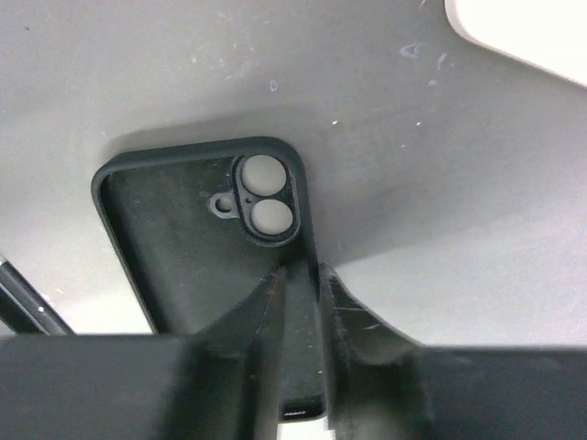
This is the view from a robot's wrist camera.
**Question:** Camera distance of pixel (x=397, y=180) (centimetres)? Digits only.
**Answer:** 13.3

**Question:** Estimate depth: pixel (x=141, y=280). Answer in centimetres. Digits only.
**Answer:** 15.1

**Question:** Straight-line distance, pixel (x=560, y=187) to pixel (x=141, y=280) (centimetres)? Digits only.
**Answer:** 17.1

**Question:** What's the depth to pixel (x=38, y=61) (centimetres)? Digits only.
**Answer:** 11.2

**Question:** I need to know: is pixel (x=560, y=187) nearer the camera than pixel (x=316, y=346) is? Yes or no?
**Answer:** yes

